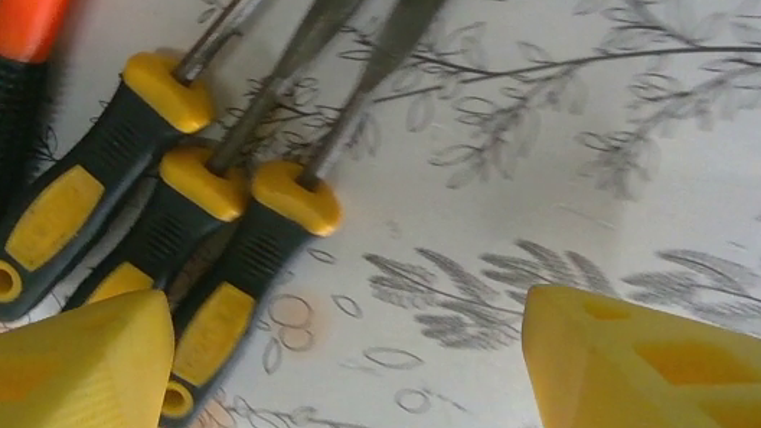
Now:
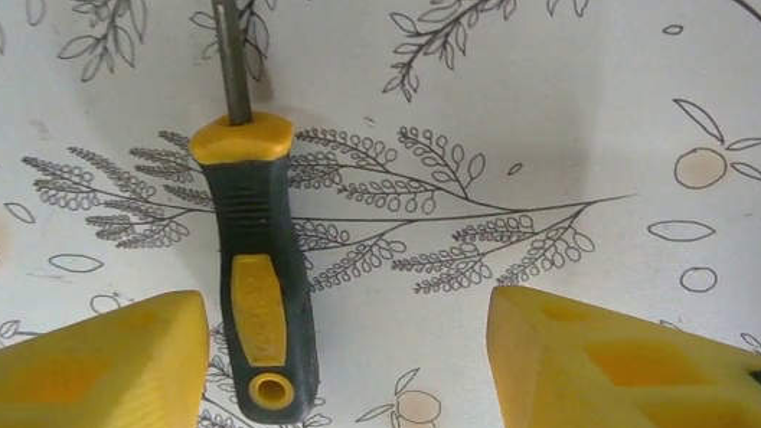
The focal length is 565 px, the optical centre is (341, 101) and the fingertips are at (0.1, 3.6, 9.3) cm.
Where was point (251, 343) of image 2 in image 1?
out of view
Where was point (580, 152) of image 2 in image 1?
out of view
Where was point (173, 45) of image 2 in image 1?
[554, 161]
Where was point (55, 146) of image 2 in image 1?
[402, 245]
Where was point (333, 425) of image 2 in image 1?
out of view
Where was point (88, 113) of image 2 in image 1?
[447, 217]
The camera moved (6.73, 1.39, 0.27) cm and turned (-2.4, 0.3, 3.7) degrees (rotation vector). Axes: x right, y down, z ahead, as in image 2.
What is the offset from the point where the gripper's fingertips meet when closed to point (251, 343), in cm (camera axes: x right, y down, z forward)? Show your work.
In image 1: out of view, so can't triangulate
Depth ≈ 10.3 cm
Right of the camera = (x − centre x) × depth / focal length = (251 − 341) × 10.3 / 565 = -1.6 cm
Down from the camera = (y − centre y) × depth / focal length = (343 − 101) × 10.3 / 565 = 4.4 cm
From the fingertips = (right, down, depth) − fingertips = (-1.6, 4.4, 10.3) − (0.1, 3.6, 9.3) = (-1.7, 0.8, 1.0) cm
Would the fingertips close on that exact spot? maybe
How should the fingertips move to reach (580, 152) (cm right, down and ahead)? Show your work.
In image 1: out of view, so can't triangulate
Depth ≈ 9.8 cm
Right of the camera = (x − centre x) × depth / focal length = (580 − 341) × 9.8 / 565 = 4.1 cm
Down from the camera = (y − centre y) × depth / focal length = (152 − 101) × 9.8 / 565 = 0.9 cm
From the fingertips = (right, down, depth) − fingertips = (4.1, 0.9, 9.8) − (0.1, 3.6, 9.3) = (4.0, -2.7, 0.5) cm
Would the fingertips close on that exact spot? no
